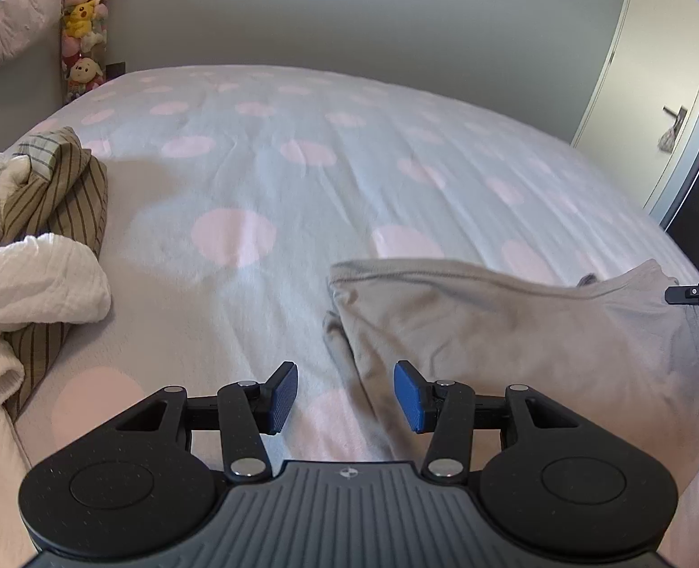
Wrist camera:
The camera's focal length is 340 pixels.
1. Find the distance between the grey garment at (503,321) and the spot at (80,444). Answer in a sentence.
A string stretched from the grey garment at (503,321) to the spot at (80,444) would measure 248 millimetres.
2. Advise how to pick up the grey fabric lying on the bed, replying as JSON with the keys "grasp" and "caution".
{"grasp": "pinch a raised fold or edge of the fabric and lift slowly", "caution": "avoid catching the bed sheet underneath"}
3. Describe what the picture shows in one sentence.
A black gripper with blue-tipped fingers is in front of a polka-dot bed with a grey piece of fabric lying on it, with striped and white fabrics at the left and a door in the background.
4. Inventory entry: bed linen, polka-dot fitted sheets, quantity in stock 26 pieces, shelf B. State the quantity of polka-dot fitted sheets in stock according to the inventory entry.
There are 26 pieces in stock.
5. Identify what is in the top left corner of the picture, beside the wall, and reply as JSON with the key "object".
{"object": "plush toys in a clear holder"}
